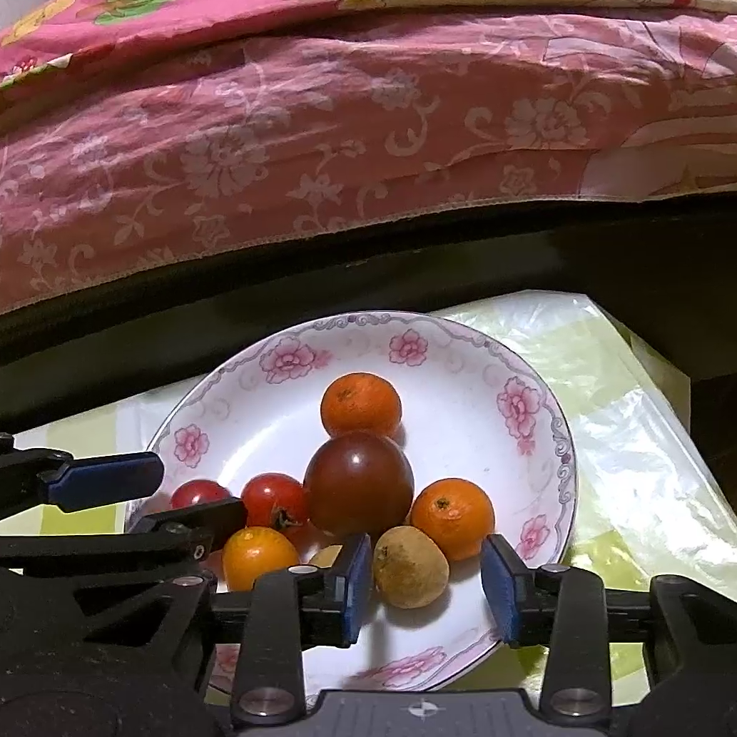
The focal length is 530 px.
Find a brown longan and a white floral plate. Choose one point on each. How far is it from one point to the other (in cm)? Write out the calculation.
Brown longan: at (411, 566), depth ≈ 17.2 cm
White floral plate: at (480, 379), depth ≈ 23.2 cm
Gap across the image ≈ 7.2 cm
Depth gap = 23.2 - 17.2 = 6.0 cm
Straight-line distance = √(gap across the image² + depth gap²) = √(7.2² + 6.0²) = 9.4 cm
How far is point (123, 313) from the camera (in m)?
0.259
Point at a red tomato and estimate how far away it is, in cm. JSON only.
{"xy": [201, 494], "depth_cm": 18.9}
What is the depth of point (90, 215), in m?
0.223
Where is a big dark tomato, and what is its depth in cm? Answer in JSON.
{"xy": [358, 484], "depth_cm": 18.4}
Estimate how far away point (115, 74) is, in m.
0.208
